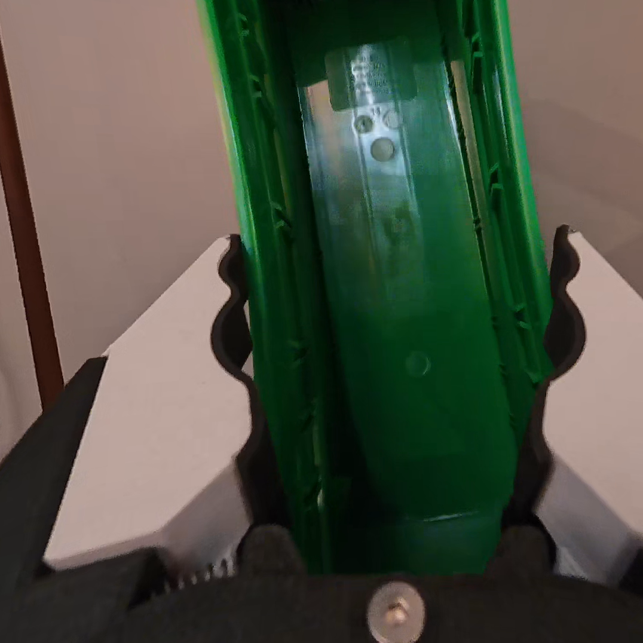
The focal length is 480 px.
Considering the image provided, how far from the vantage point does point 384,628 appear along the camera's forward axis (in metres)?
0.053

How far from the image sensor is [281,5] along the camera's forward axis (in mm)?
227

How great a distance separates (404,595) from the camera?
0.053 meters

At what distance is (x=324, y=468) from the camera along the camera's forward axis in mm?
195

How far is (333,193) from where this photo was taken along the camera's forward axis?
228mm

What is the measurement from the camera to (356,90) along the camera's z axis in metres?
0.224

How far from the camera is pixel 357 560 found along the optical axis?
206 mm

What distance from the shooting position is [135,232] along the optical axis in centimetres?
36.3

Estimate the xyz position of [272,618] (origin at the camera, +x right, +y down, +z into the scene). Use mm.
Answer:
(-4, 30, 53)

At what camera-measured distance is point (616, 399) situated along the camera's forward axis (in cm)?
7.2
